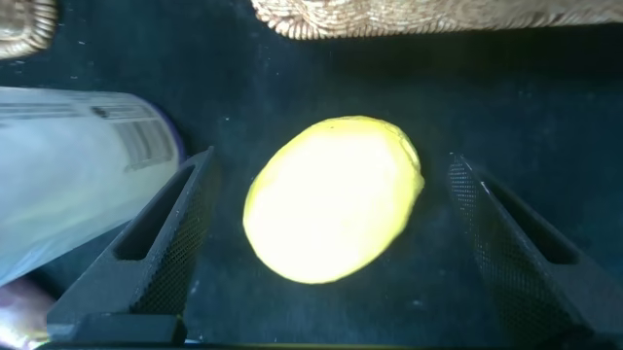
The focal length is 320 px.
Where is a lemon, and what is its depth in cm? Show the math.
Position in the image: (332, 197)
Opposite edges: (282, 146), (384, 249)
Size in the image = √((384 − 282)² + (249 − 146)²) = 145 px
Actual size ≈ 5.8 cm
Depth = focal length × actual size / size in the image = 320 × 5.8 / 145 = 12.8 cm
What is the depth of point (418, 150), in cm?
15.6
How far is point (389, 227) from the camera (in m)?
0.121
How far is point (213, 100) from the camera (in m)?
0.163
